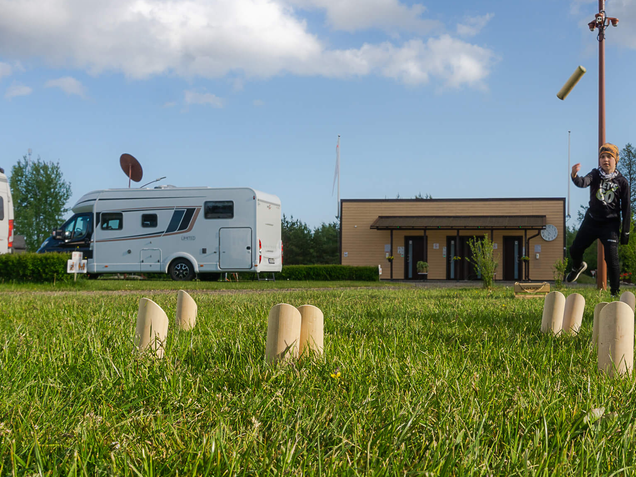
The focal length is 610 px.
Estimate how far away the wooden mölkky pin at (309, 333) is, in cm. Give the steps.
Edges: (314, 305), (316, 355)
True span ~ 20.2 cm
Span in pixels = sqrt((316 - 314)**2 + (355 - 305)**2) = 50 px
Depth = focal length * true span / span in pixels = 610 * 20.2 / 50 = 246.4 cm
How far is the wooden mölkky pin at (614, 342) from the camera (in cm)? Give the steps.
Edges: (615, 301), (615, 373)
True span ~ 27.9 cm
Span in pixels = 373 - 301 = 72 px
Depth = focal length * true span / span in pixels = 610 * 27.9 / 72 = 236.4 cm
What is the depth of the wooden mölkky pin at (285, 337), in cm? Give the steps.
Edges: (284, 303), (279, 360)
True span ~ 22.2 cm
Span in pixels = sqrt((284 - 279)**2 + (360 - 303)**2) = 57 px
Depth = focal length * true span / span in pixels = 610 * 22.2 / 57 = 237.6 cm
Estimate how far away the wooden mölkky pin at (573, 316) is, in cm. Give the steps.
Edges: (577, 293), (570, 333)
True span ~ 23.5 cm
Span in pixels = sqrt((577 - 570)**2 + (333 - 293)**2) = 41 px
Depth = focal length * true span / span in pixels = 610 * 23.5 / 41 = 349.6 cm
